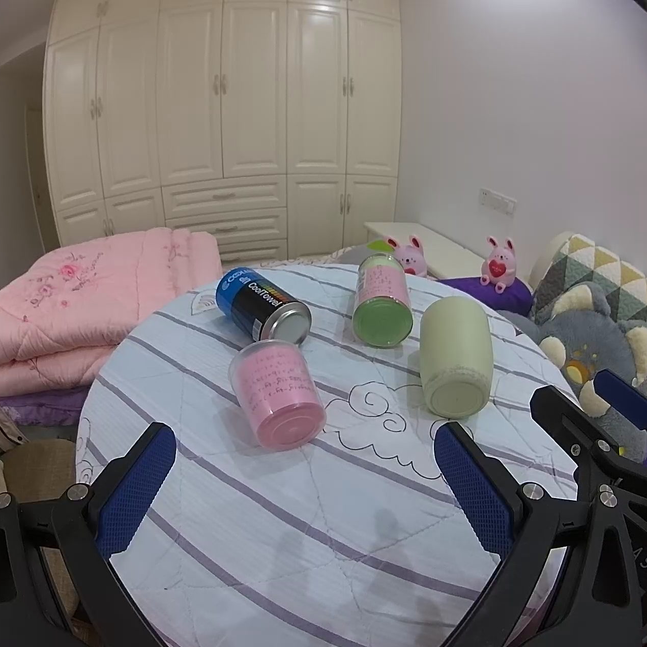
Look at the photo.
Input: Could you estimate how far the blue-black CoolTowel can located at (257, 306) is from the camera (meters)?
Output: 0.316
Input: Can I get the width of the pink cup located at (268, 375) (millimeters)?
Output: 57
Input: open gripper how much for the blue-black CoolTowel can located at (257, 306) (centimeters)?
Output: 5.9
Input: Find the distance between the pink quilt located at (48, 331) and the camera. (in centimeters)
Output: 63.6
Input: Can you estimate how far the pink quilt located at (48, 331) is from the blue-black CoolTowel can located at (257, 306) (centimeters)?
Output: 71.6
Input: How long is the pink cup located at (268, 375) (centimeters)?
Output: 8.7
